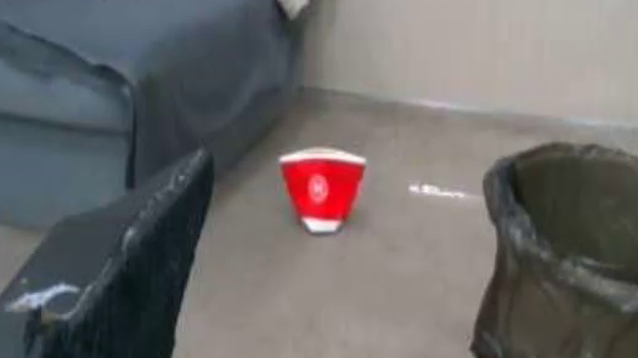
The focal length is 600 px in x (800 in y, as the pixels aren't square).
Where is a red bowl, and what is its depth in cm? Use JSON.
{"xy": [323, 187], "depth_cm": 103.3}
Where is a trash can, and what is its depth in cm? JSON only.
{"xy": [597, 339], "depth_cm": 51.8}
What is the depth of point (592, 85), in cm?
150.5
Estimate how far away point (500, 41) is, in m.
1.51
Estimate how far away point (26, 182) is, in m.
0.95
